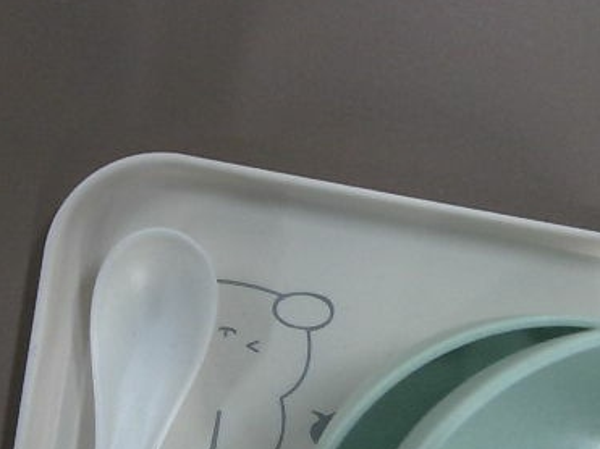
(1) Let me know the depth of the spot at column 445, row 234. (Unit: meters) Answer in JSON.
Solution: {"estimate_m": 0.241}
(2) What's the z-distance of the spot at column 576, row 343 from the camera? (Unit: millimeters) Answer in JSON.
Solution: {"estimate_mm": 185}
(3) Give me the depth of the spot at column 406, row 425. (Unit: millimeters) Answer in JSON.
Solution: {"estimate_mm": 224}
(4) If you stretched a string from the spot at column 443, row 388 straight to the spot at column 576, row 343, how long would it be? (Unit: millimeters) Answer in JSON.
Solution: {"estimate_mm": 53}
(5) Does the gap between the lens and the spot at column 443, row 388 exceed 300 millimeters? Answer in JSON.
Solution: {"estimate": false}
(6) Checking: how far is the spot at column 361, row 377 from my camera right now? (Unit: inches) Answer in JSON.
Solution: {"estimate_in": 9.5}
